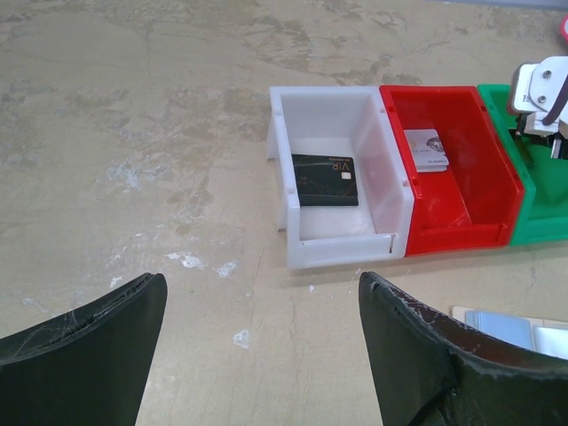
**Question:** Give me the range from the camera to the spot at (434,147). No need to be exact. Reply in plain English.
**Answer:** Along the camera's viewing axis, the spot at (434,147) is 0.47 m out.

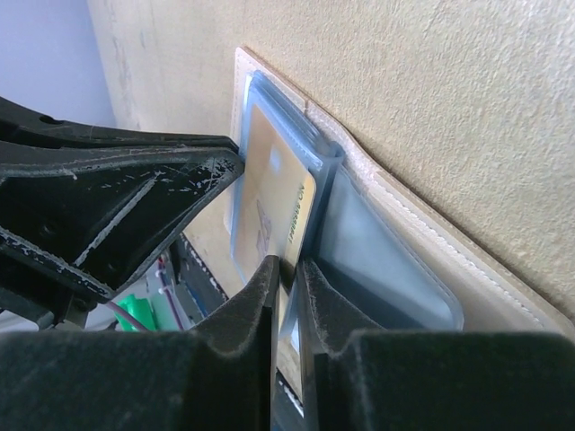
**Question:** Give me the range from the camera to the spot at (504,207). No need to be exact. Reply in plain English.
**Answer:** Along the camera's viewing axis, the spot at (504,207) is 0.08 m out.

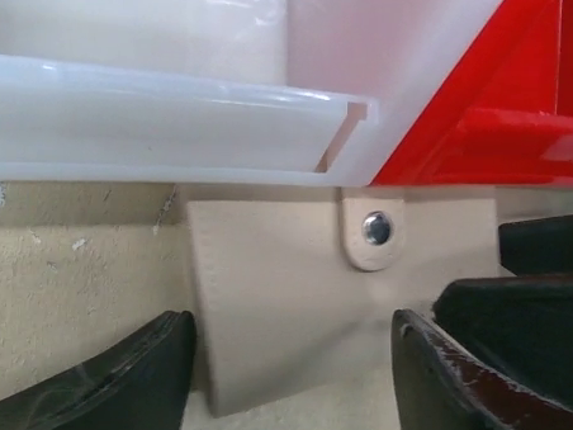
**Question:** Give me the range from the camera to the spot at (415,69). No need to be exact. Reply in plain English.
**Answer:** Along the camera's viewing axis, the spot at (415,69) is 0.12 m out.

